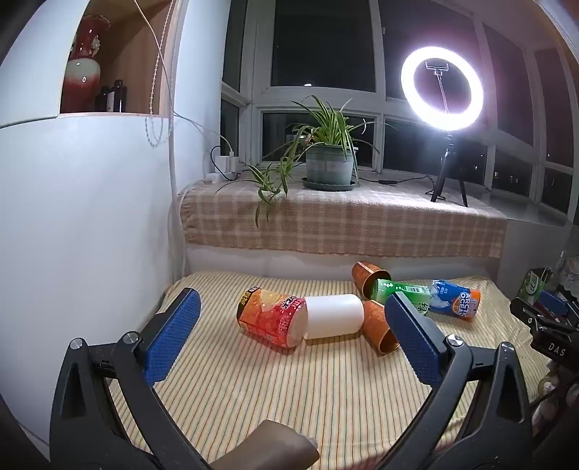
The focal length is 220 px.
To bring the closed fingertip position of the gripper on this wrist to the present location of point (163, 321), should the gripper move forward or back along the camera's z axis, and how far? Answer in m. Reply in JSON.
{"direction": "back", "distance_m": 0.054}

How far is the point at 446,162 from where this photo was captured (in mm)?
483

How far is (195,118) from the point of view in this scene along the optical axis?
1.761ft

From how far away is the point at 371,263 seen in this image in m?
0.512

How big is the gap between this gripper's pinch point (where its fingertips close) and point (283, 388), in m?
0.222

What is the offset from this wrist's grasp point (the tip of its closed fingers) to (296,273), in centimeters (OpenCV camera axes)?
(1.5, 7.4, 41.3)

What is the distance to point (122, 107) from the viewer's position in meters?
0.377

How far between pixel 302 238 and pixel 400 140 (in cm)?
97.8

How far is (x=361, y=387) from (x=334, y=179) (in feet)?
1.525

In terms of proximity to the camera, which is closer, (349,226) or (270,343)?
(270,343)

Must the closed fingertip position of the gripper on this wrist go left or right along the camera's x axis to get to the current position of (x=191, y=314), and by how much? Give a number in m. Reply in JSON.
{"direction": "left", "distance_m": 0.048}

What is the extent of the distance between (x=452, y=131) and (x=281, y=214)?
53.0 cm

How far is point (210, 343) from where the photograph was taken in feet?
1.054

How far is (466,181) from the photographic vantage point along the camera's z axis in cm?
110.6

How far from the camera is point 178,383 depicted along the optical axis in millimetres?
236

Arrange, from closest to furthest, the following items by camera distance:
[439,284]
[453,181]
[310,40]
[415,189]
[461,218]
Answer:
[439,284] → [461,218] → [415,189] → [310,40] → [453,181]

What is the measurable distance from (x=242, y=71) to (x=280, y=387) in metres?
1.293

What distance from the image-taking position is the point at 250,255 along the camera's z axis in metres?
0.540

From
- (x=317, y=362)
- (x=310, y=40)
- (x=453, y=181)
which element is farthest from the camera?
(x=453, y=181)

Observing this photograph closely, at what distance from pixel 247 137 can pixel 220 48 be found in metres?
0.548

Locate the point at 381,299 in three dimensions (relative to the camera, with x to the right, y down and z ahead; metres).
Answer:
(0.169, 0.129, 0.375)

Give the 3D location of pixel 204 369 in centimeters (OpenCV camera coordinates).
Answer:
(-13.0, 21.1, 26.9)

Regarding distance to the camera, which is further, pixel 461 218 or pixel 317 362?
pixel 461 218

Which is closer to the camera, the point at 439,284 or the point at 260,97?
the point at 439,284

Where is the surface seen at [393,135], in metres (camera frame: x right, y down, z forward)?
(0.574, -0.527, 1.074)

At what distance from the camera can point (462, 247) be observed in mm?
472

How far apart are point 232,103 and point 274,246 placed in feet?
2.540
